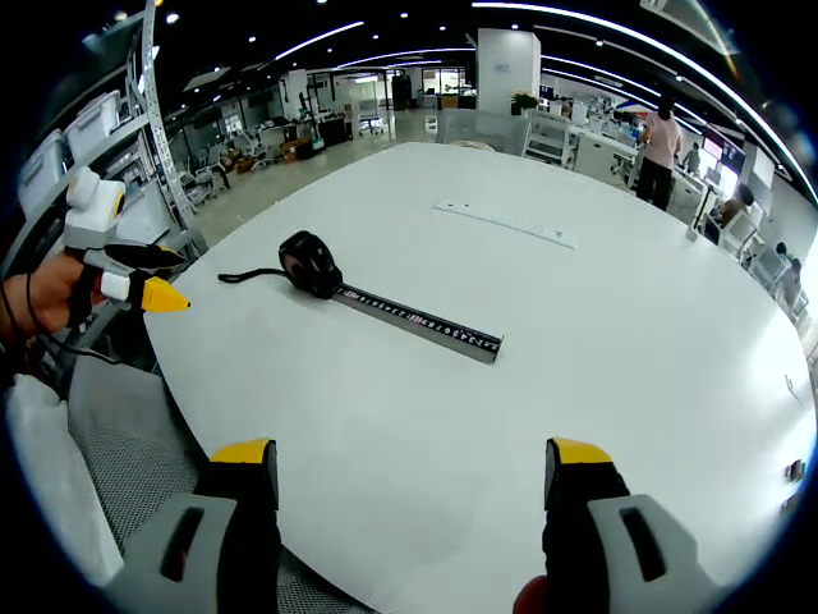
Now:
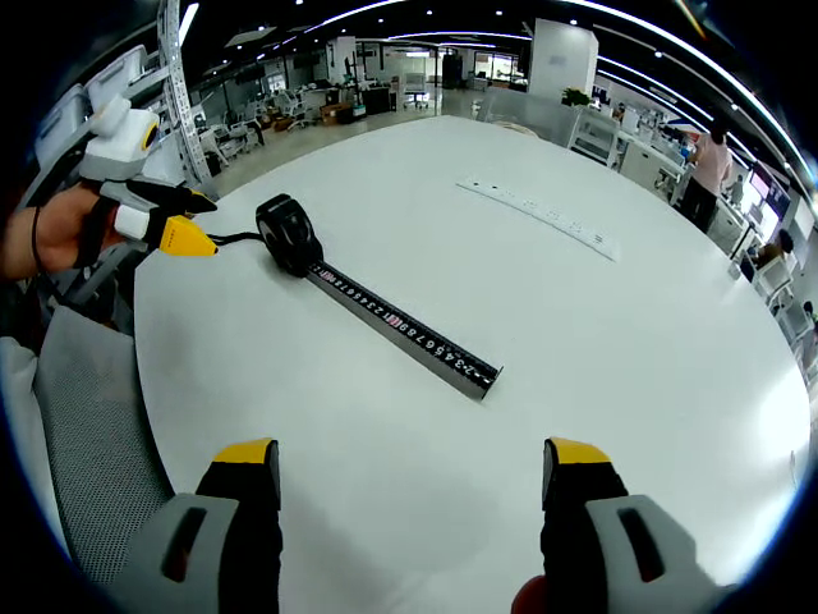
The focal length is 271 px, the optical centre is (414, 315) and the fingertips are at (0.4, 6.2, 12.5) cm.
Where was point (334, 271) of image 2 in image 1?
[355, 290]
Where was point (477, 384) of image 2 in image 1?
[489, 351]
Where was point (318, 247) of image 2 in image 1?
[338, 272]
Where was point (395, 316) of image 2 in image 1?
[416, 315]
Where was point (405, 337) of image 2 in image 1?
[428, 328]
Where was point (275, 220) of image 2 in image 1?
[303, 253]
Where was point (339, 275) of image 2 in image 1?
[361, 292]
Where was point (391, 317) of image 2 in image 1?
[413, 317]
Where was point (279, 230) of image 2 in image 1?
[307, 261]
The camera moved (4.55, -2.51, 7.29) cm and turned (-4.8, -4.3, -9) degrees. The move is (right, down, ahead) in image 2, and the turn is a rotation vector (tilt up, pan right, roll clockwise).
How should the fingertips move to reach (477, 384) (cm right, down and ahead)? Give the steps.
Match in image 1: (489, 351)
Lens distortion: small
With the camera's turn undone = (489, 351) rotated by (4.8, 4.3, 9) degrees = (506, 342)
Parallax in y = 342 - 384 = -42 px
Pixels from centre = 342 - 315 = 27 px
Depth = (focal length * move down - pixels from centre * move ahead) / parallax = (271 * (-2.51) - 27 * 7.29) / (-42) = (-680.21 - 196.83) / (-42) = -877.04 / (-42) = 20.9 cm
Right of the camera: about 5.1 cm
Down from the camera: about 5.5 cm
From the fingertips = (right, down, depth) - fingertips = (5.1, 5.5, 20.9) - (0.4, 6.2, 12.5) = (4.7, -0.7, 8.4) cm
If I closed now, would that point be between the fingertips? no
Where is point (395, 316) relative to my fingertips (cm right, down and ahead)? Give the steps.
Match in image 1: (416, 315)
Lens distortion: small
With the camera's turn undone = (416, 315) rotated by (4.8, 4.3, 9) degrees = (438, 294)
Parallax in x = 438 - 395 = 43 px
Pixels from centre = 438 - 414 = 24 px
Depth = (focal length * move right - pixels from centre * move ahead) / parallax = (271 * 4.55 - 24 * 7.29) / 43 = (1233.05 - 174.96) / 43 = 1058.09 / 43 = 24.6 cm
Right of the camera = (x - centre x) * depth / focal length = (395 - 414) * 24.6 / 271 = -1.7 cm
Down from the camera = (y - centre y) * depth / focal length = (316 - 315) * 24.6 / 271 = 0.1 cm
From the fingertips = (right, down, depth) - fingertips = (-1.7, 0.1, 24.6) - (0.4, 6.2, 12.5) = (-2.1, -6.1, 12.1) cm
If I closed now, would that point be between the fingertips? no
